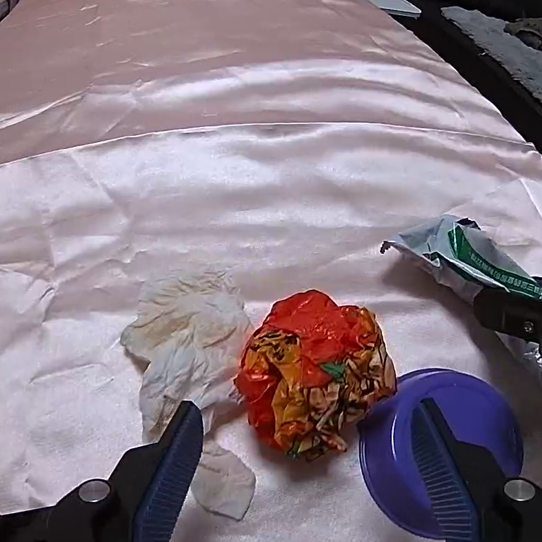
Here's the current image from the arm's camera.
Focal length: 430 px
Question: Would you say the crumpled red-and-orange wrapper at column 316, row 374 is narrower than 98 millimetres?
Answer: Yes.

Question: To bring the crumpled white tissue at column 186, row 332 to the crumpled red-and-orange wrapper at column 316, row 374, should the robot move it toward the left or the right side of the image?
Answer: right

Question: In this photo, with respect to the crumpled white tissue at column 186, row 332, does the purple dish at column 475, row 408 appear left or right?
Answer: right

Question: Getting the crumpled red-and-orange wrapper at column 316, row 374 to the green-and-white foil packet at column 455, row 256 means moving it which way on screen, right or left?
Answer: right

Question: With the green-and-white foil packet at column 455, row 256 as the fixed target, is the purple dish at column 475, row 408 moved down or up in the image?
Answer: up

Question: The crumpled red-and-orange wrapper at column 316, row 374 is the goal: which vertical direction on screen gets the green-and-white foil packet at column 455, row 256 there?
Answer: down

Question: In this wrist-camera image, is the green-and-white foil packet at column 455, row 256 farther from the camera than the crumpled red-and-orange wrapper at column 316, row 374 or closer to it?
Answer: farther

